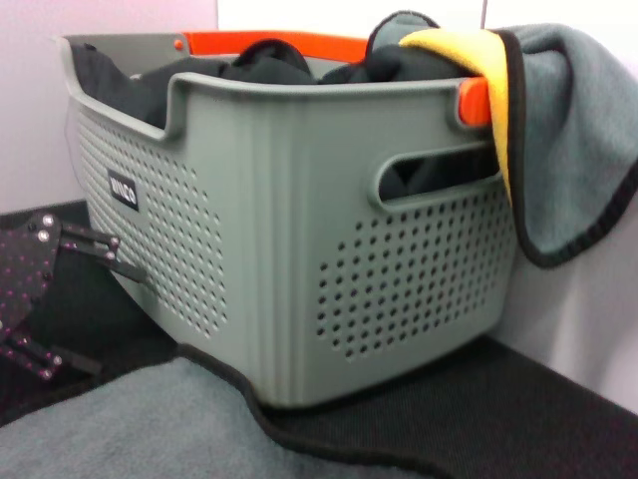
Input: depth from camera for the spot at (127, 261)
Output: 45.8 centimeters
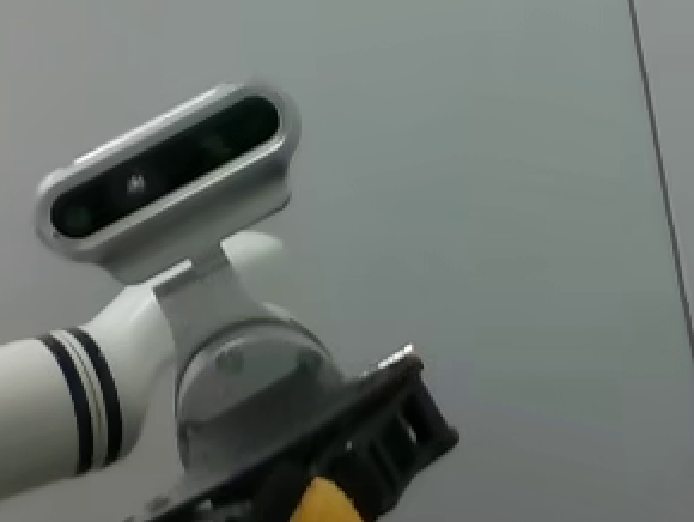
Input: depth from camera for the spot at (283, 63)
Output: 78.7 centimeters
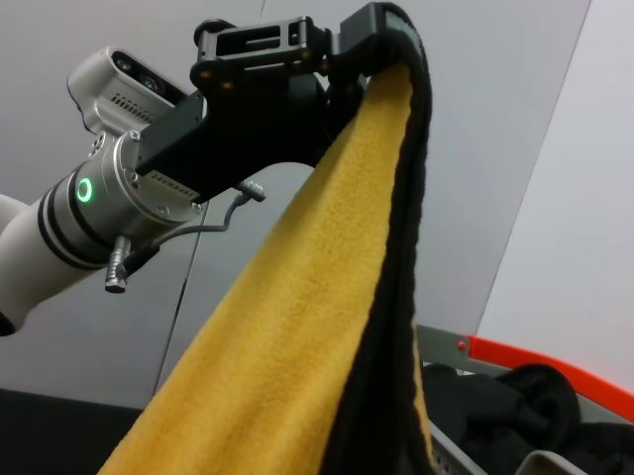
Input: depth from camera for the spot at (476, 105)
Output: 73.9 centimeters
